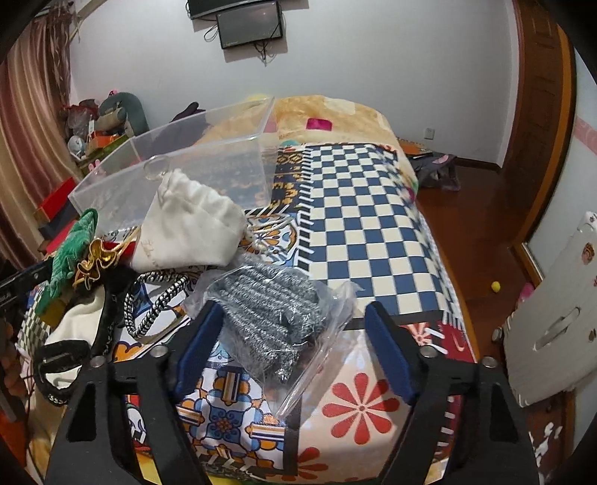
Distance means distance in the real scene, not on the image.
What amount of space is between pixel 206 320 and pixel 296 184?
179 millimetres

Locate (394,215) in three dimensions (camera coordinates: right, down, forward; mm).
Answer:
(89, -28, 184)

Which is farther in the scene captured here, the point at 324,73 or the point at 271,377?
the point at 324,73

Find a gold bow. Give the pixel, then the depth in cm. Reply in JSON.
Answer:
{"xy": [95, 257], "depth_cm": 12.7}

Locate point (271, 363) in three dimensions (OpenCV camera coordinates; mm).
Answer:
(-9, 49, 89)

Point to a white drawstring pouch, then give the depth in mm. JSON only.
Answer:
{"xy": [187, 227], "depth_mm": 146}

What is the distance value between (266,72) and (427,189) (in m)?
1.31

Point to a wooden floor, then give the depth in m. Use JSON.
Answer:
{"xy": [485, 238], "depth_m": 0.959}

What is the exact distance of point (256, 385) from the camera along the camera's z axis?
110mm

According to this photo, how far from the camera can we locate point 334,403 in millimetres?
98

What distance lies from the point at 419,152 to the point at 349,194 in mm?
1363

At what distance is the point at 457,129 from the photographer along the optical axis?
4.338 ft

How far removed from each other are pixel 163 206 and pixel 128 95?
1.89m

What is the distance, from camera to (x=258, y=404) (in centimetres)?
10.1

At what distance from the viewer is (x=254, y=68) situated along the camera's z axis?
3.856 feet

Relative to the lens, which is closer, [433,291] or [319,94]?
[433,291]

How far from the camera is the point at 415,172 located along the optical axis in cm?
121.9

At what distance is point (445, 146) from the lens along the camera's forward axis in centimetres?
146.0

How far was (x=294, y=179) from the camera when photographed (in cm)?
24.1

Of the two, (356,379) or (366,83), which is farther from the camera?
(366,83)

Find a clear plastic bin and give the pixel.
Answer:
(211, 166)

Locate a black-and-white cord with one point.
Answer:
(153,302)
